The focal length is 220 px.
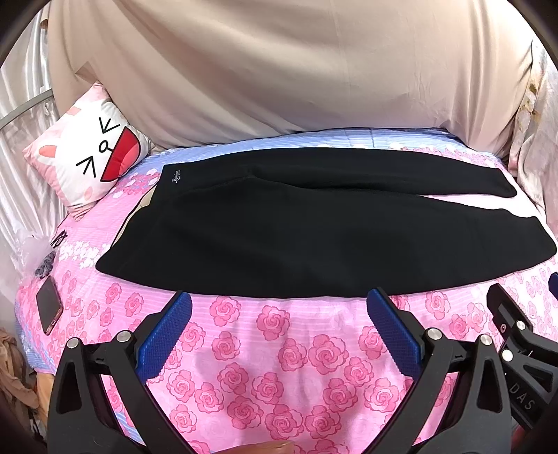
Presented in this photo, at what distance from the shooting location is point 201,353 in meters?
0.183

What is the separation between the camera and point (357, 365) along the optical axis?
0.159m

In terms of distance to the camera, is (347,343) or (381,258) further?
(381,258)

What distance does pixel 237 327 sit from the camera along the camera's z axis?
0.669 ft

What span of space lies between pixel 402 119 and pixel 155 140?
0.746 m

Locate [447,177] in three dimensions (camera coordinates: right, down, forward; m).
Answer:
(0.339, -0.100, 0.321)

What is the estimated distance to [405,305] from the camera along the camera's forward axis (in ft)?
0.633

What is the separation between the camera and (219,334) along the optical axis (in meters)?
0.199

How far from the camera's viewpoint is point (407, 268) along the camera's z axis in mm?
218

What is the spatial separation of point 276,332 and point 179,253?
0.172 m

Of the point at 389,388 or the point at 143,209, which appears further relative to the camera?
the point at 143,209

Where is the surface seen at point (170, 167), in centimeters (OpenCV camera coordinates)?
(-27.0, -15.1, 47.5)

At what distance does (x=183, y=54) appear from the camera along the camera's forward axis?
333mm

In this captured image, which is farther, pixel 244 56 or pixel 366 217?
pixel 244 56

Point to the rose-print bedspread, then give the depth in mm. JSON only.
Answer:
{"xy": [279, 366], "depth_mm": 170}

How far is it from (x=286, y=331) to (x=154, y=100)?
628mm

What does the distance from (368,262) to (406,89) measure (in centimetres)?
42.0

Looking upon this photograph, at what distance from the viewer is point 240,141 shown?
1.877 feet

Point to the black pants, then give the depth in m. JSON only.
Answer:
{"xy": [313, 231], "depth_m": 0.277}
